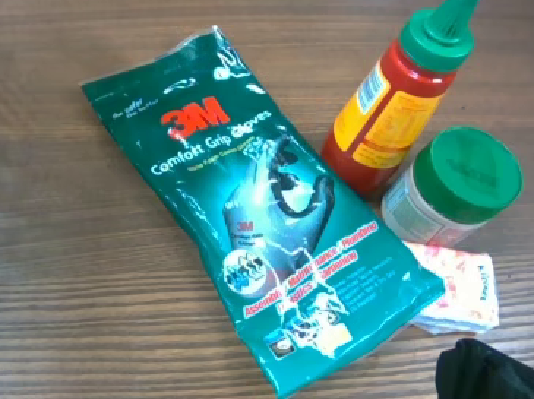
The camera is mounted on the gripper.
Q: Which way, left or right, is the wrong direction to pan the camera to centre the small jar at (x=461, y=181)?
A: Left
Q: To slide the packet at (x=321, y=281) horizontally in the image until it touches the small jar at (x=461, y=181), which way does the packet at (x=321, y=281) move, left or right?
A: Right
